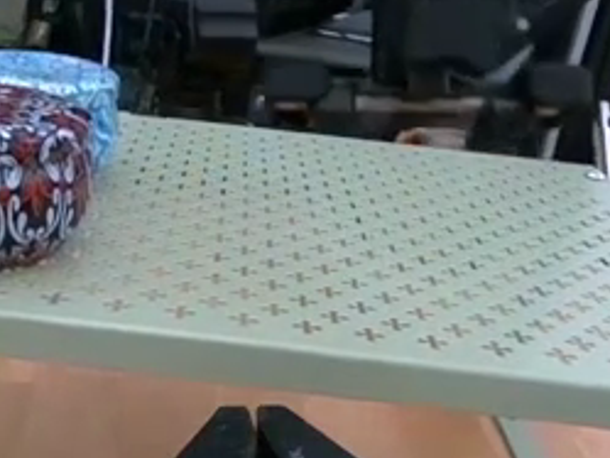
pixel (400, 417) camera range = 41.4 cm
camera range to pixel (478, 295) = 23.3 cm
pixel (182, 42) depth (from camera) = 68.5 cm
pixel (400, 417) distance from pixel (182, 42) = 40.3 cm
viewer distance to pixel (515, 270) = 25.5 cm
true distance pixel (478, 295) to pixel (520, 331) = 2.1 cm
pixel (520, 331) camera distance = 21.5 cm
